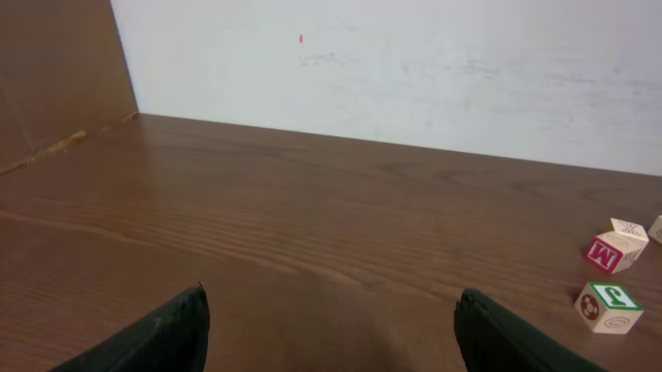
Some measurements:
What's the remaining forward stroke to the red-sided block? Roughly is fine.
Roughly 21 cm.
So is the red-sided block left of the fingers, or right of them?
That's right.
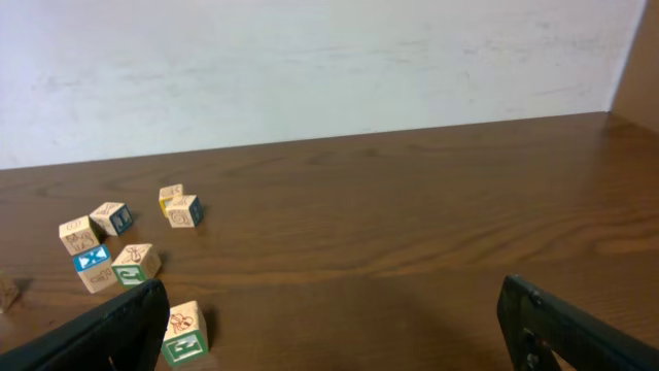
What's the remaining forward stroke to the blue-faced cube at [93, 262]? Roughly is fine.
Roughly 19 cm.
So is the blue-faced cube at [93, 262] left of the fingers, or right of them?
That's left.
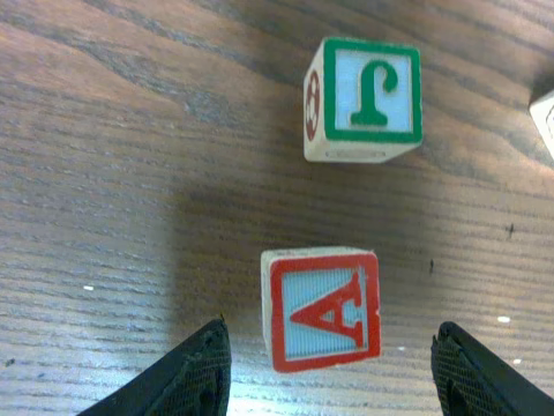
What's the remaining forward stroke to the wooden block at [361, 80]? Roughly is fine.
Roughly 4 cm.
